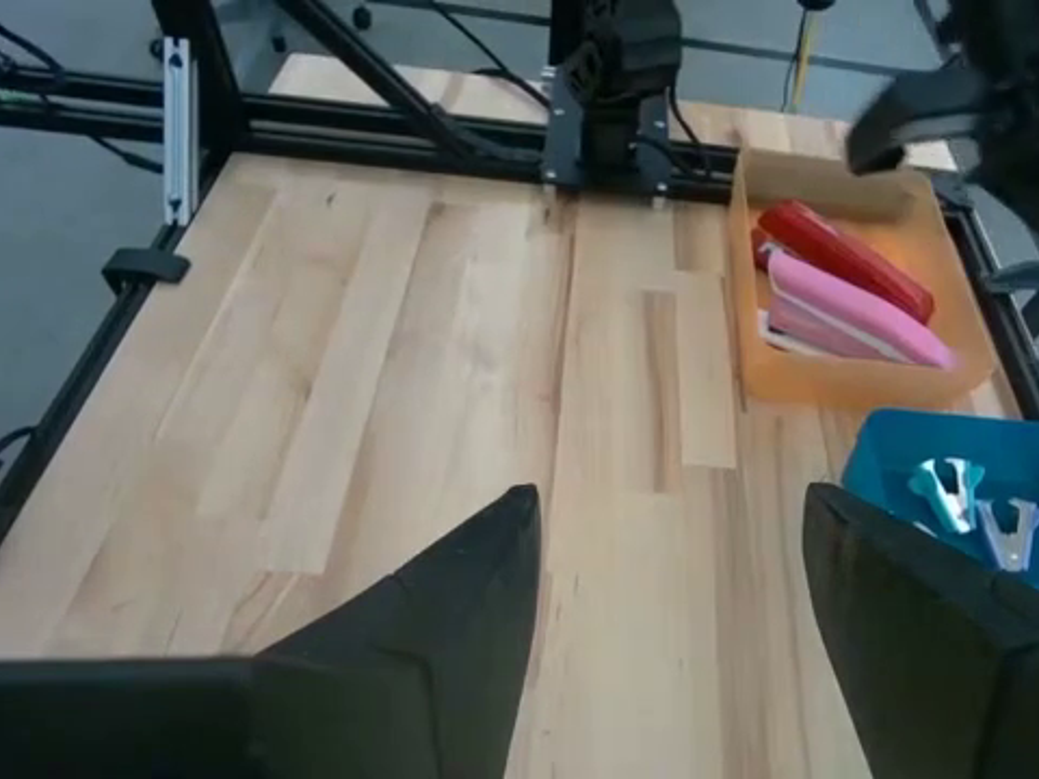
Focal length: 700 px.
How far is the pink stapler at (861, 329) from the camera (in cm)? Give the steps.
Physical size ≈ 14.3 cm
Edge pixels: (773, 287), (939, 367)
Size in the image = √((939 − 773)² + (367 − 287)²) = 184 px
Depth = focal length × physical size / size in the image = 700 × 14.3 / 184 = 54.4 cm
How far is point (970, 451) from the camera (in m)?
0.515
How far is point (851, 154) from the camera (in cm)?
31.4
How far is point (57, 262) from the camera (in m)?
1.685
